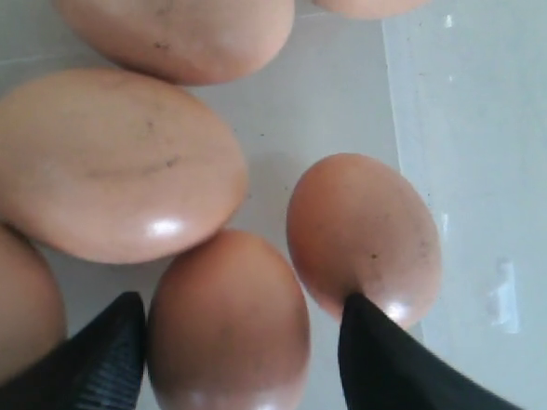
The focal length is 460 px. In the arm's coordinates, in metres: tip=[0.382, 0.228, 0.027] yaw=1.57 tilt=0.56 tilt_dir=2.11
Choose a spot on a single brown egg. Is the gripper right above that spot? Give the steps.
Single brown egg: at (228, 336)
Where the gripper would land: (245, 324)
Error right in the image ≈ -0.011 m
Error up in the image ≈ 0.003 m
Image right, in the arm's axes = (cos(yaw), sin(yaw)) = (cos(1.57), sin(1.57)) = (0.001, 1.000)
Image up, in the arm's axes = (-sin(yaw), cos(yaw)) = (-1.000, 0.001)
Move = error right × image right + error up × image up = -0.011 × (0.001, 1.000) + 0.003 × (-1.000, 0.001) = (-0.003, -0.011) m
New position = tip + move = (0.382, 0.228) + (-0.003, -0.011) = (0.379, 0.217) m
Distance to move = √((-0.003)² + (-0.011)²) = 0.011 m
Lined up (within 0.02 m)? 0.011 < 0.02, so yes
